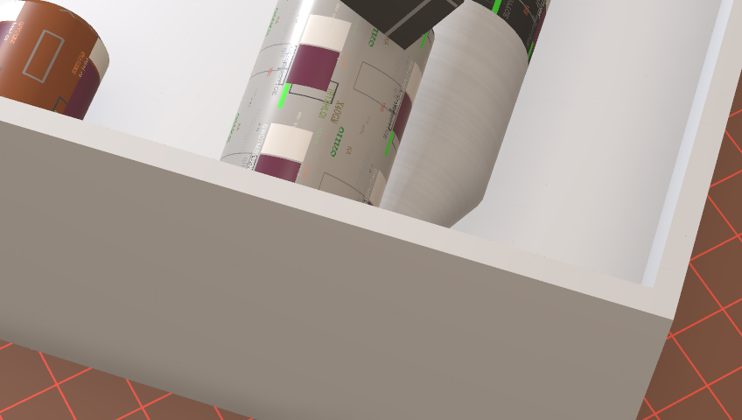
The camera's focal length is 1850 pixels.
(1) Tell me the distance from the viewpoint to the can at [326, 101].
Solution: Measured from the camera, the can at [326, 101] is 804 millimeters away.
(2) What is the depth value of the spot at [208, 92]?
Solution: The image puts the spot at [208, 92] at a depth of 982 millimeters.
(3) depth of the spot at [552, 397]
Solution: From where the picture was taken, the spot at [552, 397] is about 769 millimeters away.
(4) distance camera the spot at [395, 84]
Solution: From the lens, the spot at [395, 84] is about 821 millimeters away.
(5) What is the distance between the camera and the spot at [319, 404]?
Solution: The depth of the spot at [319, 404] is 854 millimeters.
(6) How far is the spot at [249, 411] beyond the spot at [285, 239] as seen from the camera?
Solution: Along the optical axis, the spot at [249, 411] is offset behind the spot at [285, 239] by 164 millimeters.
